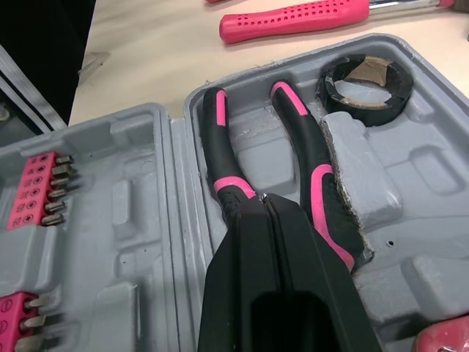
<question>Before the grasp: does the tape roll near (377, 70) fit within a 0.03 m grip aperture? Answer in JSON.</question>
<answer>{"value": false}</answer>
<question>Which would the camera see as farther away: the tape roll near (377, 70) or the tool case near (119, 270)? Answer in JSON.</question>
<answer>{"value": "tape roll"}</answer>
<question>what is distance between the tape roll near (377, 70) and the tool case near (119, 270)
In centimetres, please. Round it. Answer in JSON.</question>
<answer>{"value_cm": 16}</answer>
